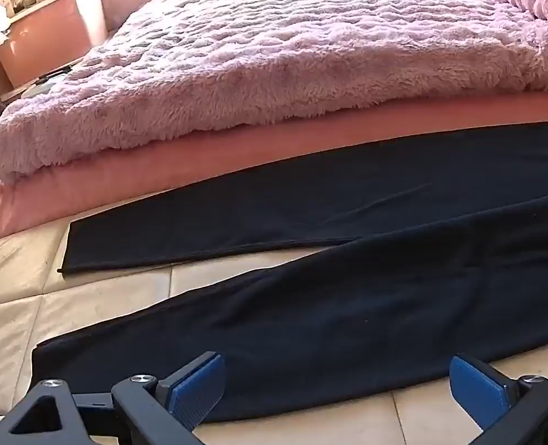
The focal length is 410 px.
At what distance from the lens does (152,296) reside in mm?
414

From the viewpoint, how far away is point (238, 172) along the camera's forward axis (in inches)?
21.78

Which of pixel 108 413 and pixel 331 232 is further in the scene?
pixel 331 232

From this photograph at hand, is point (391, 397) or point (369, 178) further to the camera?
point (369, 178)

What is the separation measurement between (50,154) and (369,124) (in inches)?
19.57

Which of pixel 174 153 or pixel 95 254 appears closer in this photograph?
pixel 95 254

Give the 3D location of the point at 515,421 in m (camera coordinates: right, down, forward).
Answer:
(0.048, 0.040, 0.066)

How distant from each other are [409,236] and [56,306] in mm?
406

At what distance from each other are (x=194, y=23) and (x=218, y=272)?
897 mm

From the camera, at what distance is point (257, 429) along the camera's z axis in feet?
0.986

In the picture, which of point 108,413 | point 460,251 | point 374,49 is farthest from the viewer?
point 374,49

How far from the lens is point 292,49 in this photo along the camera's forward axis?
579mm

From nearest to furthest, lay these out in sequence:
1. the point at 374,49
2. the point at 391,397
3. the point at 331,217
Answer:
the point at 391,397, the point at 331,217, the point at 374,49

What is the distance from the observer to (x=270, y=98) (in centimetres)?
56.3

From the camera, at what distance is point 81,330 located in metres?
0.394

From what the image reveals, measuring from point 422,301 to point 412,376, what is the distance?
0.077m

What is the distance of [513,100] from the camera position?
1.829 ft

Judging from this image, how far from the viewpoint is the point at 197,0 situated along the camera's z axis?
54.77 inches

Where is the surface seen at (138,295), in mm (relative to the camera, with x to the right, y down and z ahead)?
(-147, 74, 420)

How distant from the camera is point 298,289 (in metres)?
0.377

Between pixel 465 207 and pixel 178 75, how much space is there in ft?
1.438

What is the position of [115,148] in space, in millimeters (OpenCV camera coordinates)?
(-248, -117, 601)

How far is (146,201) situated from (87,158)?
0.158 metres
